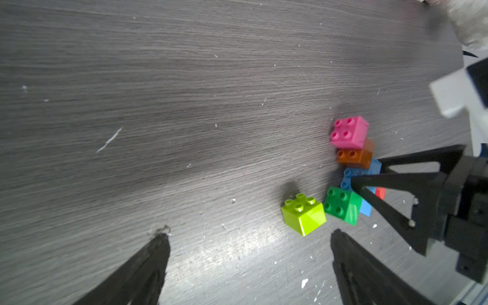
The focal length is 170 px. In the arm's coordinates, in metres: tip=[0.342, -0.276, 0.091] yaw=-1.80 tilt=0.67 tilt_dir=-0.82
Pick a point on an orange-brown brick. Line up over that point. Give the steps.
Orange-brown brick: pixel (356, 157)
Spot straight below the gripper: (217, 209)
Error right in the picture ≈ 0.158 m
Error up in the picture ≈ 0.046 m
Picture right, in the arm's axes = (cos(yaw), sin(yaw)) = (cos(-1.80), sin(-1.80)) = (-0.227, -0.974)
Picture up, in the arm's axes = (-sin(yaw), cos(yaw)) = (0.974, -0.227)
Move = error right × picture right + error up × picture up = 0.158 × (-0.227, -0.974) + 0.046 × (0.974, -0.227) = (0.009, -0.164) m
New position = tip + move = (0.342, -0.276) + (0.009, -0.164) = (0.351, -0.440) m
Distance to move = √(0.009² + (-0.164)²) = 0.164 m
Already lined up (within 0.02 m)? 0.164 ≥ 0.02, so no
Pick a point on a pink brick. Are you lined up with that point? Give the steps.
Pink brick: pixel (348, 132)
Spot straight below the gripper: (217, 209)
Error right in the picture ≈ 0.145 m
Error up in the picture ≈ 0.073 m
Picture right, in the arm's axes = (cos(yaw), sin(yaw)) = (cos(-1.80), sin(-1.80)) = (-0.227, -0.974)
Picture up, in the arm's axes = (-sin(yaw), cos(yaw)) = (0.974, -0.227)
Move = error right × picture right + error up × picture up = 0.145 × (-0.227, -0.974) + 0.073 × (0.974, -0.227) = (0.038, -0.158) m
New position = tip + move = (0.342, -0.276) + (0.038, -0.158) = (0.380, -0.434) m
Distance to move = √(0.038² + (-0.158)²) = 0.163 m
Lined up (within 0.02 m)? 0.163 ≥ 0.02, so no
